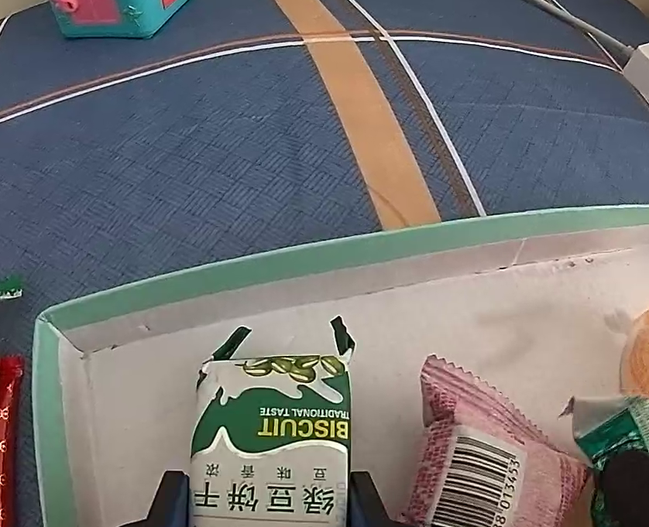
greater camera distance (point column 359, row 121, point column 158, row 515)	Point column 359, row 121
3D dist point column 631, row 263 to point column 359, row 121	0.139 metres
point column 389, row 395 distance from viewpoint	0.145 metres
